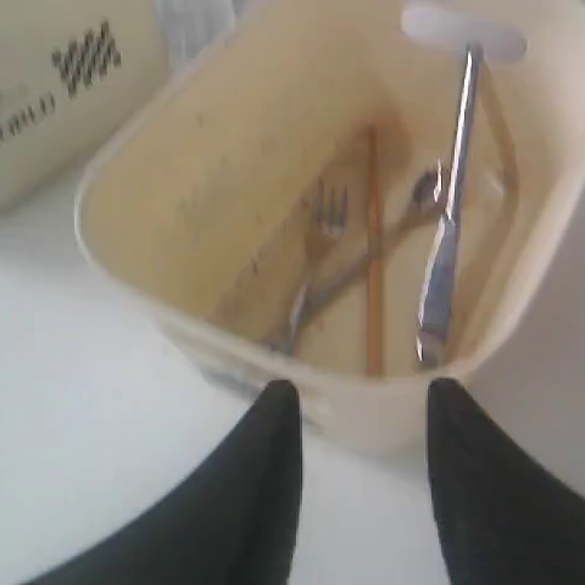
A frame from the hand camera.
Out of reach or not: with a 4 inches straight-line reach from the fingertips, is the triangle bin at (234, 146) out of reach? yes
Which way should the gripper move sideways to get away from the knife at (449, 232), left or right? left
